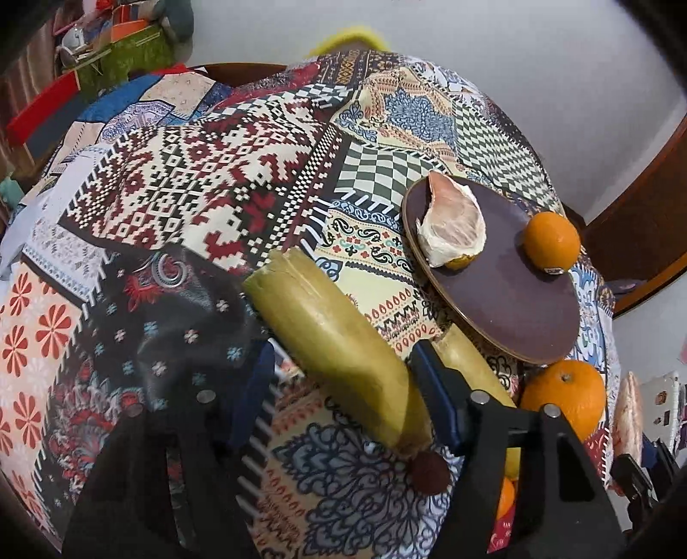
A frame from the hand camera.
(1) The spot at (x=153, y=149) further away than the spot at (x=543, y=239)?
Solution: no
(2) What's nearer the camera in this picture, the spot at (x=459, y=116) or the spot at (x=339, y=209)? Answer in a sentence.
Solution: The spot at (x=339, y=209) is the nearer one.
(3) Can you estimate how far the spot at (x=459, y=116) is from the spot at (x=153, y=149)? Tell me briefly.
Solution: Approximately 0.438 metres.
